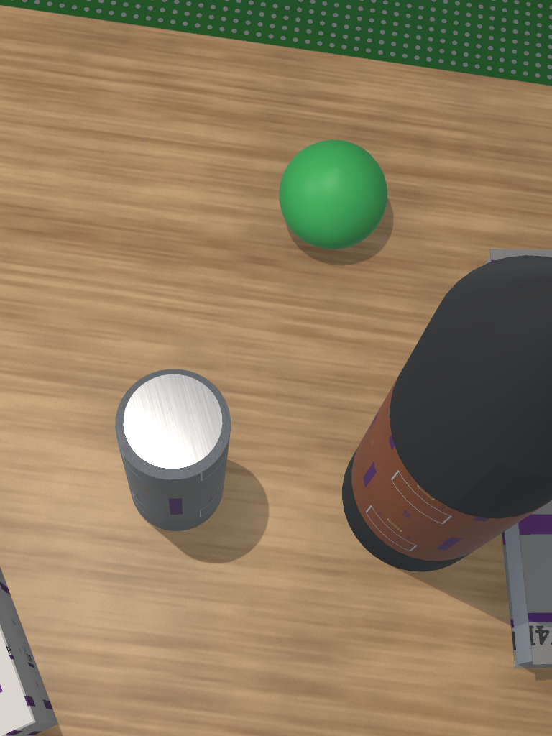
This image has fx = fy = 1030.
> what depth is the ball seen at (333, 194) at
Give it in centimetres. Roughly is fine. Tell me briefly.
The depth is 60 cm.
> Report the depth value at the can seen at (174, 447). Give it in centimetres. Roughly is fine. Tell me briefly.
47 cm, roughly.
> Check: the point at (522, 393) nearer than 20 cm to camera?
No.
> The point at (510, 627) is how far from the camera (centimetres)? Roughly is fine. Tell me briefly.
Somewhere near 58 cm.
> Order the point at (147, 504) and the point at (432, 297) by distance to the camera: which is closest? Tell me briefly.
It looks like the point at (147, 504) is nearer.
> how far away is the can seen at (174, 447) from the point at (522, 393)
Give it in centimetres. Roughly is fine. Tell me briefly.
Approximately 18 cm.
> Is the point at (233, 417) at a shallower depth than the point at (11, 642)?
No.
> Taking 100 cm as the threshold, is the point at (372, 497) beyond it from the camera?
No.
